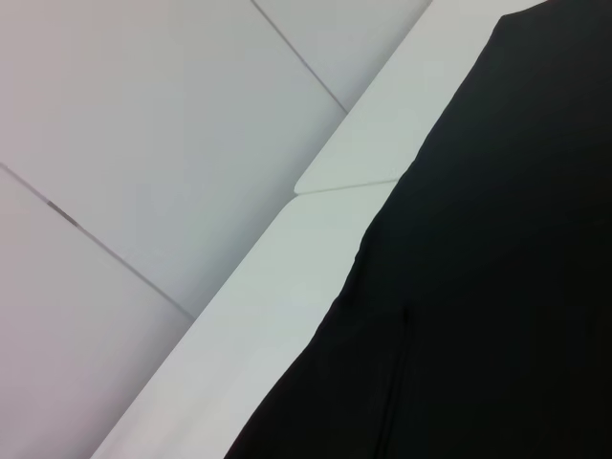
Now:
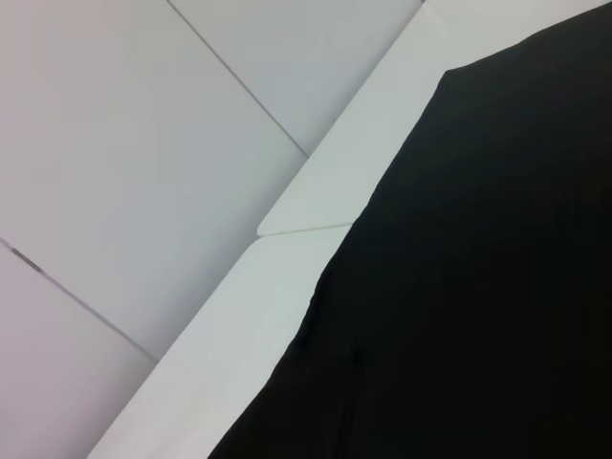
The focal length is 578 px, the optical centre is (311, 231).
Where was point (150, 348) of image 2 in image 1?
[186, 305]
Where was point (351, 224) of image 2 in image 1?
[397, 179]
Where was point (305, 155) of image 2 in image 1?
[344, 111]
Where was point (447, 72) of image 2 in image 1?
[503, 17]
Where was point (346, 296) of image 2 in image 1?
[394, 253]
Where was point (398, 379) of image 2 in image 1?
[456, 338]
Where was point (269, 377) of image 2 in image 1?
[313, 335]
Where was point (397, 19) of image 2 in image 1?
out of view
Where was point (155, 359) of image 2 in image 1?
[192, 317]
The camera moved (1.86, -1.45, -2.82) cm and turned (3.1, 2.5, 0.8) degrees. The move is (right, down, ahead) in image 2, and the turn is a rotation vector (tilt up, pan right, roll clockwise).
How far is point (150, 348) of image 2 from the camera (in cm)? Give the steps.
In image 1: (186, 305)
Lens distortion: small
Corrected for the turn = (186, 305) rotated by (-3.1, -2.5, -0.8) degrees = (159, 340)
Disparity in x = 159 − 150 = 9 px, too small to triangulate
Depth by eye ≈ 81.5 cm
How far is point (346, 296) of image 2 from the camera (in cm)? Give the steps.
In image 1: (394, 253)
Lens distortion: small
Corrected for the turn = (394, 253) rotated by (-3.1, -2.5, -0.8) degrees = (369, 283)
Disparity in x = 369 − 346 = 23 px
Pixels from centre = 369 − 311 = 58 px
Depth = (focal length × move right − pixels from centre × move ahead) ÷ disparity = (578 × 1.86 − 58 × (-2.82)) ÷ 23 = (1075.08 − (-163.56)) ÷ 23 = 1238.64 ÷ 23 = 53.9 cm
